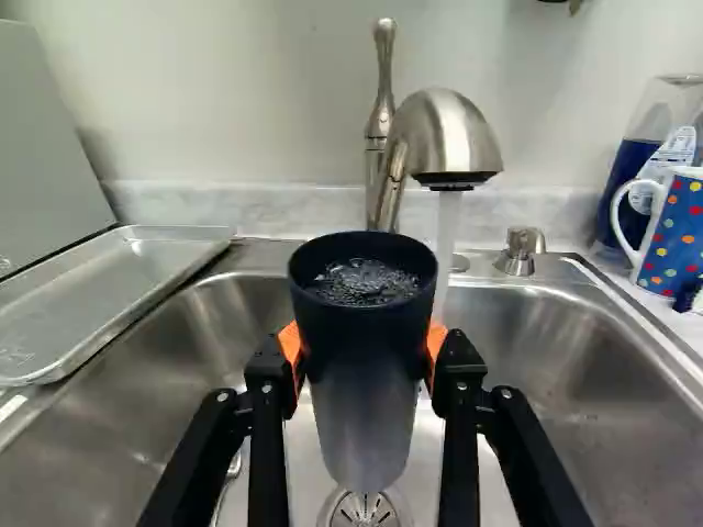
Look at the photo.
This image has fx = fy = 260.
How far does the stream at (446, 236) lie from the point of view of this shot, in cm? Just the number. 16
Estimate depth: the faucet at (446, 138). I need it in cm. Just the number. 14
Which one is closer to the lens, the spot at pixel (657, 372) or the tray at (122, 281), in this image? spot at pixel (657, 372)
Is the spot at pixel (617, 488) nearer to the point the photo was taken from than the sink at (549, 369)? yes
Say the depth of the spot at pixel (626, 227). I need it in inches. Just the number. 14
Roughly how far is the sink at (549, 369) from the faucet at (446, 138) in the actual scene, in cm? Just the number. 36
